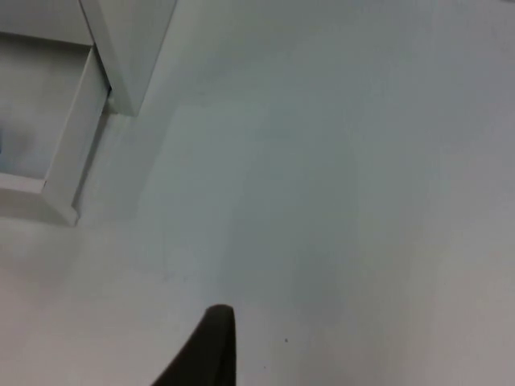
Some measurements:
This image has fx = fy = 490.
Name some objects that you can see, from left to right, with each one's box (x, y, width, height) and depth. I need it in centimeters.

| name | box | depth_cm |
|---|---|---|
| white open drawer | [0, 35, 109, 189] | 47.4 |
| white cabinet | [0, 0, 175, 224] | 48.2 |
| white open drawer | [0, 0, 93, 45] | 38.3 |

